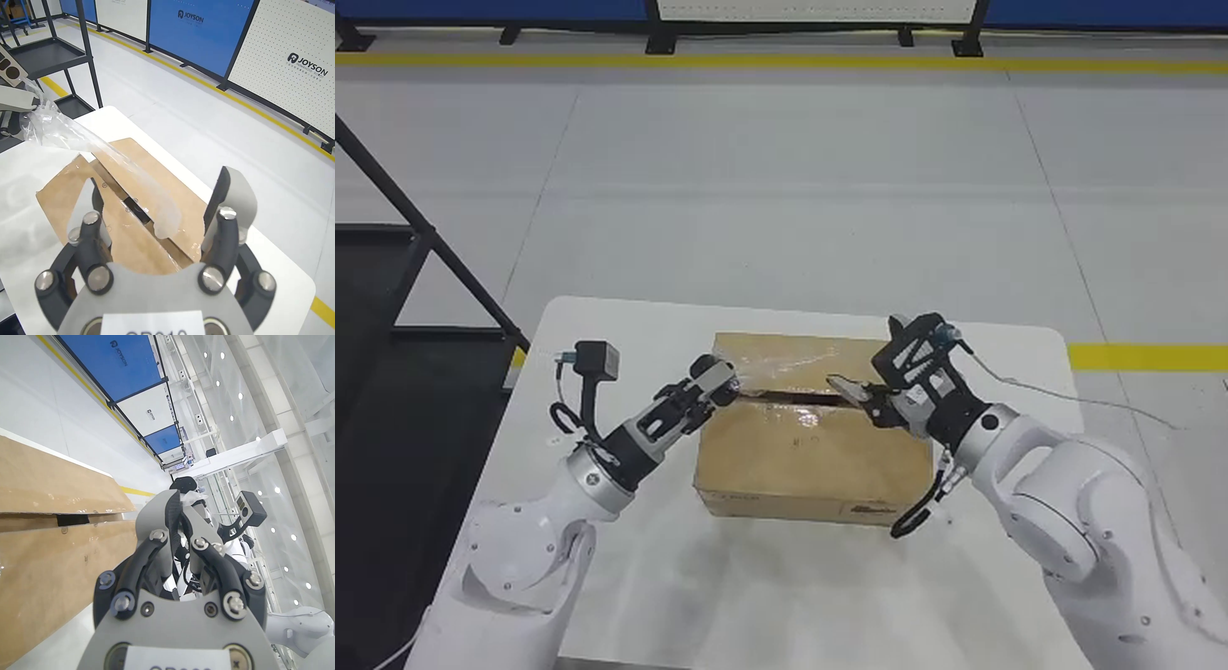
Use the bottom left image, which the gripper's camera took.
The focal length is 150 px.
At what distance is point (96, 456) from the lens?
6.000 ft

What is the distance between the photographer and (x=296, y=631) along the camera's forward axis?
0.370 metres

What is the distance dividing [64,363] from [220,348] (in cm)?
630.0

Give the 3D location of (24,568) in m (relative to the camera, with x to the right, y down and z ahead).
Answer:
(-0.133, 0.061, 0.144)

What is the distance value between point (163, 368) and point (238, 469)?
18.989 feet

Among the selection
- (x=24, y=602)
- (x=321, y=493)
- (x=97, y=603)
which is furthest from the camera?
(x=321, y=493)

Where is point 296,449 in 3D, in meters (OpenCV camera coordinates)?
(3.840, -1.575, 4.072)

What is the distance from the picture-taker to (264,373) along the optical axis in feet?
13.743

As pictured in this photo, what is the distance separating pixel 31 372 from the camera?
47.80 inches

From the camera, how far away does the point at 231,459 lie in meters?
5.057

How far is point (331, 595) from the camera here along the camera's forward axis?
404.8 cm

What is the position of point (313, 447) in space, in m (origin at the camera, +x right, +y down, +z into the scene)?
(4.317, -1.654, 3.935)

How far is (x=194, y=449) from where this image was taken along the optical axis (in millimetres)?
6471

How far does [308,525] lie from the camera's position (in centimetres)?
437.6

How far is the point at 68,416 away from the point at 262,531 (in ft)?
24.624

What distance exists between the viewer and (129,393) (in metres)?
2.540

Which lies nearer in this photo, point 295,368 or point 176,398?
point 295,368

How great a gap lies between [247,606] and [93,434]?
2.255m

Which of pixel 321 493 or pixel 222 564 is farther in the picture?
pixel 321 493

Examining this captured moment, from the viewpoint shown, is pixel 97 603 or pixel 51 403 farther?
pixel 51 403

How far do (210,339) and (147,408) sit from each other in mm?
5331

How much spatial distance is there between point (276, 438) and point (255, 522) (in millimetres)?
5360

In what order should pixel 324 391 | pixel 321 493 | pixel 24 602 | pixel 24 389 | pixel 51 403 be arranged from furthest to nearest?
pixel 321 493
pixel 324 391
pixel 51 403
pixel 24 389
pixel 24 602
